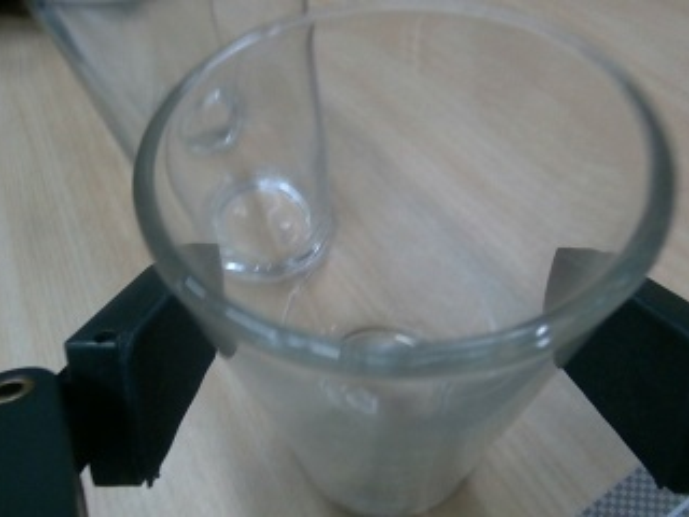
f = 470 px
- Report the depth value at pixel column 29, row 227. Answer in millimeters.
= 200
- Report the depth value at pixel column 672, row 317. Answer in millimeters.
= 69
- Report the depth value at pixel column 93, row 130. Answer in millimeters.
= 238
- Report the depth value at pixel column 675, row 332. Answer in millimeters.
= 67
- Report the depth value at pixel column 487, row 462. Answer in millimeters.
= 135
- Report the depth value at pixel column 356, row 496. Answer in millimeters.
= 113
